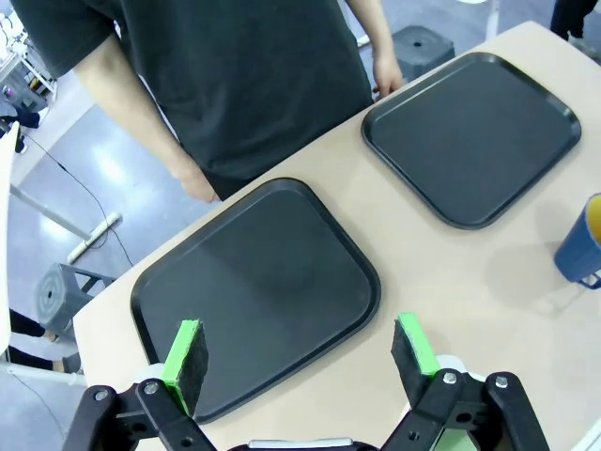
how far away is the surface at (49, 303) from the camera in this shot

Maybe 120.7 cm.

Depth-wise, which is further back, the surface at (479, 138) or the surface at (586, 329)?

The surface at (479, 138) is more distant.

From the surface at (586, 329), how far is the surface at (104, 239)?

217.3 cm or so.

closer to camera: the surface at (104, 239) or the surface at (326, 33)?

The surface at (326, 33) is nearer the lens.

Tell me the distance from the viewpoint to the surface at (357, 175).

Looks like 50.1 cm.

Tell me the distance between the camera and the surface at (16, 131).

About 110.6 cm.

